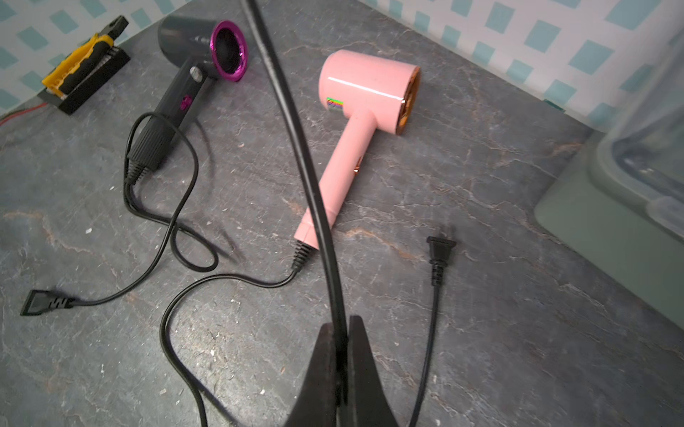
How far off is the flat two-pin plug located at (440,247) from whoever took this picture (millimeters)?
250 millimeters
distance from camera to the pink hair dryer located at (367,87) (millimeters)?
275 millimeters
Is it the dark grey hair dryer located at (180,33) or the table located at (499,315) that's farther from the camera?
the dark grey hair dryer
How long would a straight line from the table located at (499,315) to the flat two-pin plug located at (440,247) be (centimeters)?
7.8 centimeters
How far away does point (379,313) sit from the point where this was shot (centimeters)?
24.4 centimeters
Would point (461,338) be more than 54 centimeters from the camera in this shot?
no
